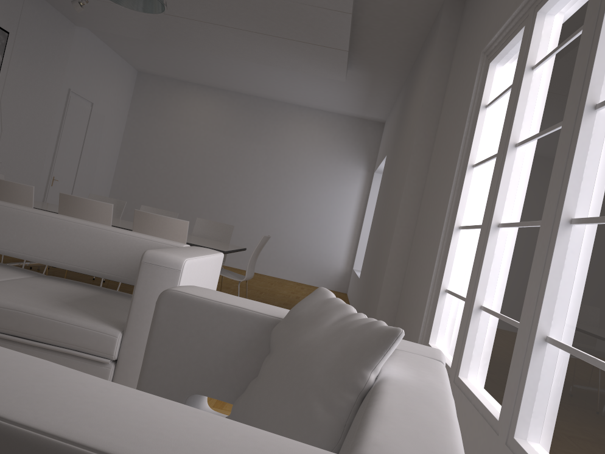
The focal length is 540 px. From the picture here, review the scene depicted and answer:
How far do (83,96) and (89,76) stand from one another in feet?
1.33

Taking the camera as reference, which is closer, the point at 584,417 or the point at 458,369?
the point at 584,417

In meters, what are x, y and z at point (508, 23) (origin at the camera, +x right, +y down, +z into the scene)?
(1.18, -1.17, 3.08)

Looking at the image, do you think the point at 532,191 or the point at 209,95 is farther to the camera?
the point at 209,95

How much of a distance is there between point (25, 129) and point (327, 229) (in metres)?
5.66

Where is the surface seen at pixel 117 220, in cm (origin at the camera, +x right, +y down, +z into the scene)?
(-203, -8, 591)

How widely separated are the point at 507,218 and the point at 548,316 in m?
0.79

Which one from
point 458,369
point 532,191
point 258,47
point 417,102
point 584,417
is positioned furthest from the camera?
point 258,47

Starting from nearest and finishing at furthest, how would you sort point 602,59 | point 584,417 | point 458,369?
point 584,417, point 602,59, point 458,369

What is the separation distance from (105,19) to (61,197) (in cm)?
402

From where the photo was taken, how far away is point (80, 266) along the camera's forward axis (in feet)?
9.20

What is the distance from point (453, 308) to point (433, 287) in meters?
0.36

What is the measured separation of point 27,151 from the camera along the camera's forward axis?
7.64m

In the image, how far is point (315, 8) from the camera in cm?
555

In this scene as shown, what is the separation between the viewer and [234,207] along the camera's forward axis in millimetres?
10937

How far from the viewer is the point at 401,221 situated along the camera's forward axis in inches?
198

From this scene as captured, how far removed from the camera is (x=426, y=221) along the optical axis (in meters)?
4.50

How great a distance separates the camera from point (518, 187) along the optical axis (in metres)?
2.51

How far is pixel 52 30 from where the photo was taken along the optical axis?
24.8 ft

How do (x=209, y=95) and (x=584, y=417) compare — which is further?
(x=209, y=95)

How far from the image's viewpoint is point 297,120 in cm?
1090

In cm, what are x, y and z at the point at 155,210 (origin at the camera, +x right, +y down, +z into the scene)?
(-179, -20, 659)

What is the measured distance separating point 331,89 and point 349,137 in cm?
184
